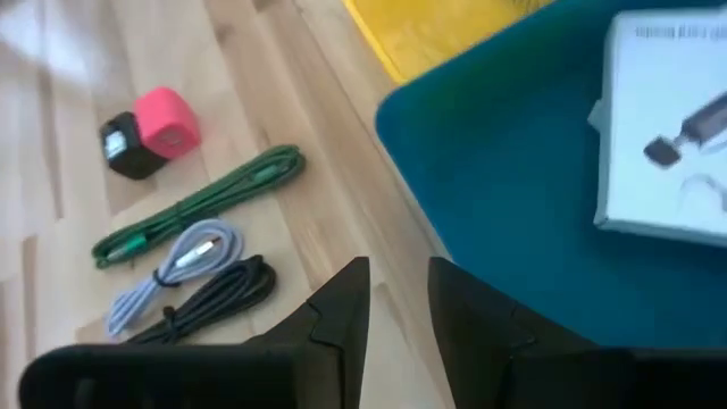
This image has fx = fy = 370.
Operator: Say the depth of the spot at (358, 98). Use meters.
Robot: 0.266 m
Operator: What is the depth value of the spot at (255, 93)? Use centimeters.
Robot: 29.5 cm
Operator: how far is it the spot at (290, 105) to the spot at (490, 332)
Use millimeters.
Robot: 250 mm
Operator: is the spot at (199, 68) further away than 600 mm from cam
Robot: no
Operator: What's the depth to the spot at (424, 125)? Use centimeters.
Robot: 20.5 cm
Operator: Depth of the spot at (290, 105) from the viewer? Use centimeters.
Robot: 28.1 cm
